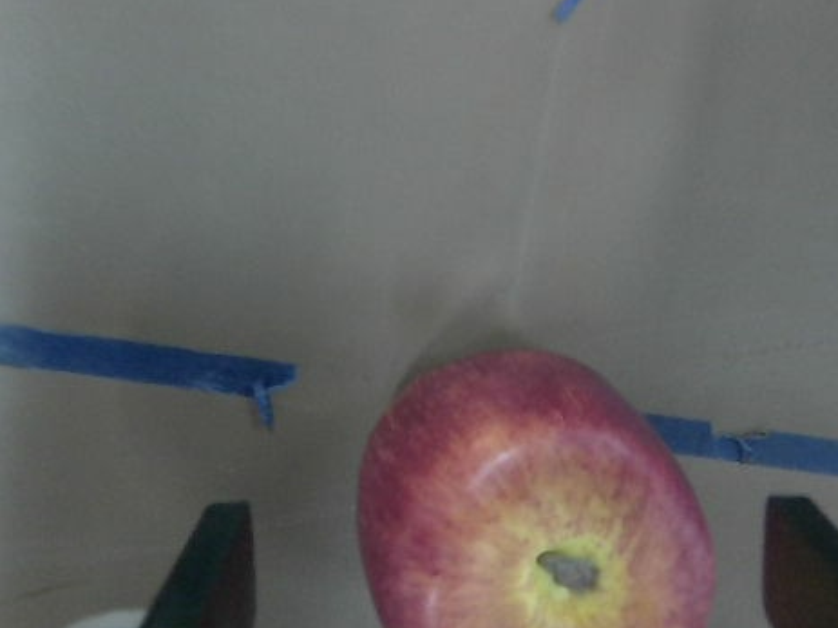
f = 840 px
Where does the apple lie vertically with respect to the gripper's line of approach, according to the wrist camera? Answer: up 4 mm
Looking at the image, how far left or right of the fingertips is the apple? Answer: right 5 mm
